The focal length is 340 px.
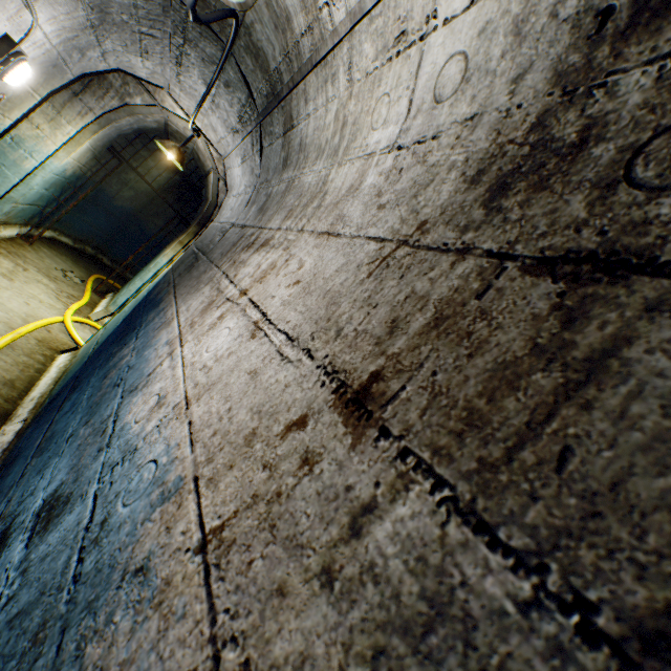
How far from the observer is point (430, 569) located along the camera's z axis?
33 cm

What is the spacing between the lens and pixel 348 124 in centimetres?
137

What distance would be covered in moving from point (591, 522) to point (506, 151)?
25.6 inches

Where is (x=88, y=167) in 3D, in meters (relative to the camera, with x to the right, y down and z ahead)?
(-4.25, -2.90, 5.78)

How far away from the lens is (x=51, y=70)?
9.10 ft

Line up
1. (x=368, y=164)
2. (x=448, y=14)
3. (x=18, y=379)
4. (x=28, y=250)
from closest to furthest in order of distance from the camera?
1. (x=448, y=14)
2. (x=368, y=164)
3. (x=18, y=379)
4. (x=28, y=250)

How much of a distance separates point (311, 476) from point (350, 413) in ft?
0.36

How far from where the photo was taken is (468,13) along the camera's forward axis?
2.76 ft

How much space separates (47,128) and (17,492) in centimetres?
521

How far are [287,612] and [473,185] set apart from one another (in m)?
0.77

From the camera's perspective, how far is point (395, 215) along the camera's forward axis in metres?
0.86

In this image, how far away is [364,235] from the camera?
93 centimetres

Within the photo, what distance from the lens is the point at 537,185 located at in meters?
0.56

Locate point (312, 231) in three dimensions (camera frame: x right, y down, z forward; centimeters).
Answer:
(-8, -39, 125)

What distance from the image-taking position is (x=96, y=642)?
539 millimetres

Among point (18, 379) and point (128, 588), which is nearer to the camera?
point (128, 588)

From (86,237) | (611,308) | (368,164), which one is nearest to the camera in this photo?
(611,308)

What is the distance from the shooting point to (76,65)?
2928mm

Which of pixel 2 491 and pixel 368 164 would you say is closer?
pixel 368 164

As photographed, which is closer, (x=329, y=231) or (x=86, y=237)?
(x=329, y=231)

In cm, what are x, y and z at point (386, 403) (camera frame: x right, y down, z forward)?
(8, 10, 50)

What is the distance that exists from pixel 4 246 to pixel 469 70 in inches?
259

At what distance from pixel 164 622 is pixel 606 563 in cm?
56
